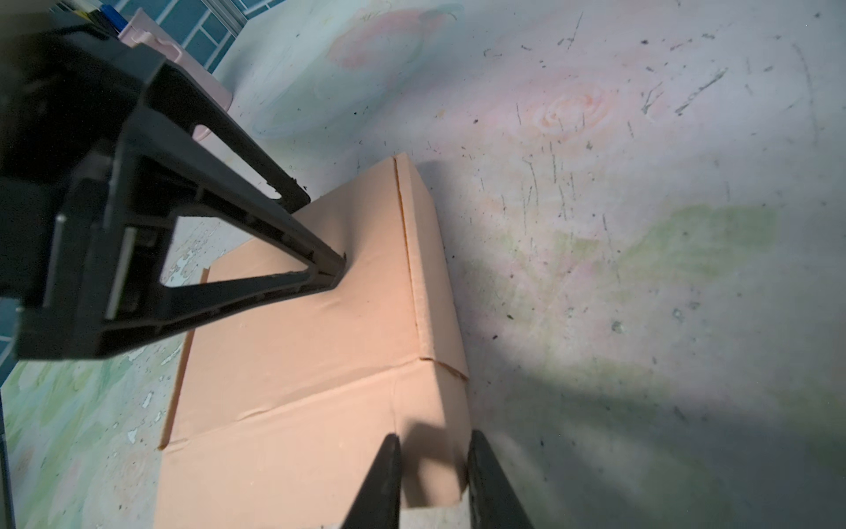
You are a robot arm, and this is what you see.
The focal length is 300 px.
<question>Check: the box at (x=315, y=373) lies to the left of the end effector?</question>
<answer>Yep</answer>
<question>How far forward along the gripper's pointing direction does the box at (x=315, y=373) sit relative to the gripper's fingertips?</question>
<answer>Around 1.2 inches forward.</answer>
